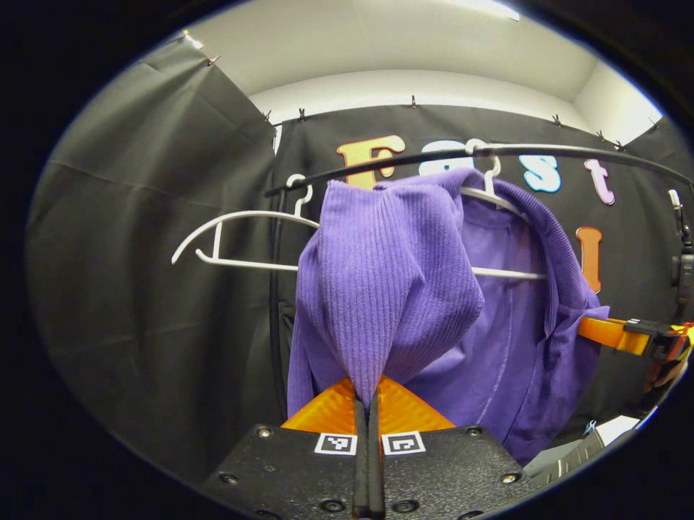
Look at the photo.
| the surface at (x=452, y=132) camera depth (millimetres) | 721 |
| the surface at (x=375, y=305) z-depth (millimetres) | 117 |
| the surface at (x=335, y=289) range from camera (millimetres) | 121 |
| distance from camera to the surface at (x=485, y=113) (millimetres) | 699 |
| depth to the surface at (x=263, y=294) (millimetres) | 817 |
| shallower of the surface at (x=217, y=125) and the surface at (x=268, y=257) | surface at (x=217, y=125) |
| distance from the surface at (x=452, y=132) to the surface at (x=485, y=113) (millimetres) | 263 |
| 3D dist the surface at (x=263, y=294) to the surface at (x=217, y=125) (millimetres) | 719 |
